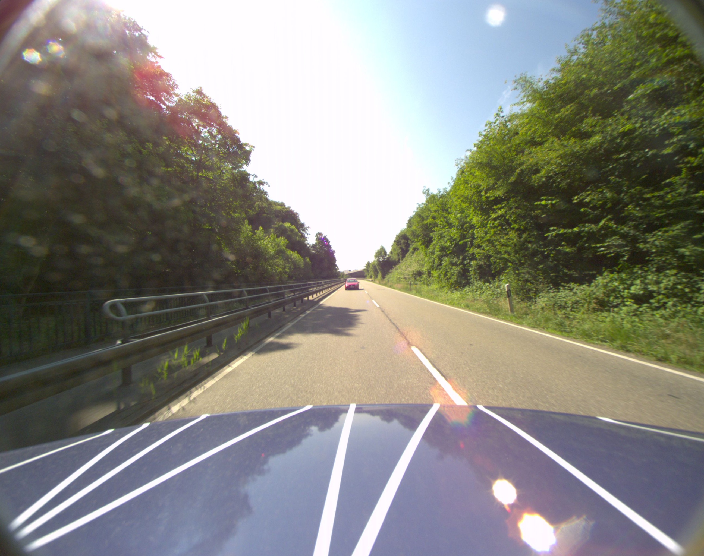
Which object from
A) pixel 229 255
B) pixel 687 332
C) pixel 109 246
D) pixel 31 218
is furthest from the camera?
pixel 229 255

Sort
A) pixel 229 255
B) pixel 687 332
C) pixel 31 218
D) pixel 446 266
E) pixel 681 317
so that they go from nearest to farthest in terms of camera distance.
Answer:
pixel 687 332, pixel 681 317, pixel 31 218, pixel 446 266, pixel 229 255

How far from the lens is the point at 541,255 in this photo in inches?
358

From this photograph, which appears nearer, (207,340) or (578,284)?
(207,340)

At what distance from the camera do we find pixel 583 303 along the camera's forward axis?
6991 mm

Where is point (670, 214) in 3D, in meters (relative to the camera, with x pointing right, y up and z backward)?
(6.75, 1.41, -5.26)

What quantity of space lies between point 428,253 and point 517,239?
42.9 feet

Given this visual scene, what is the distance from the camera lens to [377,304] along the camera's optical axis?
15.2 metres

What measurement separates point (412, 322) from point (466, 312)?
11.2 feet

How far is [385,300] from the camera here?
56.2ft

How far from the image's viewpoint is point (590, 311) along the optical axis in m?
6.63

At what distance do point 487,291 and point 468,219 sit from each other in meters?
4.35

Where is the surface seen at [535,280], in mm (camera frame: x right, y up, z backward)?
(7044, 25, -9569)

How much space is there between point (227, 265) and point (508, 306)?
22608 mm

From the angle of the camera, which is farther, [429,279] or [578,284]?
[429,279]

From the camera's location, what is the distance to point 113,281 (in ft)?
40.4

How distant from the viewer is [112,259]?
1197cm

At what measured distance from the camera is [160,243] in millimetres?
15761

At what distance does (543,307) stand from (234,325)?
918 cm

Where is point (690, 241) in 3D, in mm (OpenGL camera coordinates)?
(6931, 804, -5081)

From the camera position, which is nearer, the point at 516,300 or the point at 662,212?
the point at 662,212

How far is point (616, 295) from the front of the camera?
6480 millimetres

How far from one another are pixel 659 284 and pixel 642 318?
94cm
